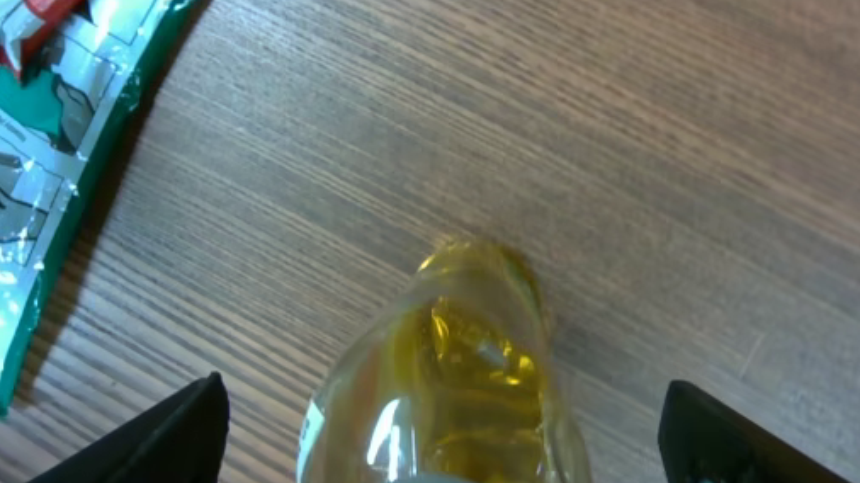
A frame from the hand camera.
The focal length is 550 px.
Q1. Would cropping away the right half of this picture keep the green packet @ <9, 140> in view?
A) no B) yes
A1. B)

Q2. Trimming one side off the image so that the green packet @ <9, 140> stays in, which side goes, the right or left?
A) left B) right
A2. B)

